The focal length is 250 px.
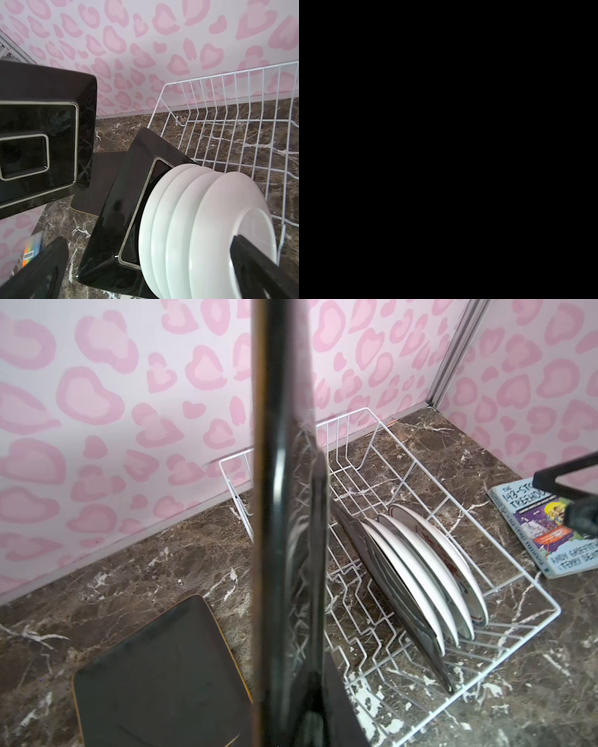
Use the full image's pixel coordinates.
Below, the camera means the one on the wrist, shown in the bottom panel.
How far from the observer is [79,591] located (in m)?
0.451

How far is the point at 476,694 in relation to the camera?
0.378 m

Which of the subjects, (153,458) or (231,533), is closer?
(153,458)

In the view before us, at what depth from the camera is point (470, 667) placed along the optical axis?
0.397m

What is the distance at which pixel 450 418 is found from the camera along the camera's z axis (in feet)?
2.497

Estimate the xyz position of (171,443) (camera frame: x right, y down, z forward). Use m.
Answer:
(-0.223, -0.131, 0.440)

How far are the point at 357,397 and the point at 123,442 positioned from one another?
1.624 feet

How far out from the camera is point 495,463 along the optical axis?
62.0 cm

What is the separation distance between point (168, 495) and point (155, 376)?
0.715 feet

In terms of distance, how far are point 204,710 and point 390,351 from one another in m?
0.721

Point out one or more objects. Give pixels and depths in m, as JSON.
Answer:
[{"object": "illustrated book", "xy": [545, 532], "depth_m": 0.495}]

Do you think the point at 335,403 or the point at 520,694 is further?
the point at 335,403

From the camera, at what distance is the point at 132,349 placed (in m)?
0.328

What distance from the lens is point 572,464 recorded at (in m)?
0.215

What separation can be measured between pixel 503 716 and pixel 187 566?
555 millimetres

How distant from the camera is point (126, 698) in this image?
0.354 m

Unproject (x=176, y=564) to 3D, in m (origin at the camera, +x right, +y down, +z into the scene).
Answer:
(-0.231, 0.074, 0.477)

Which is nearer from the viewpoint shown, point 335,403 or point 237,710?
point 237,710
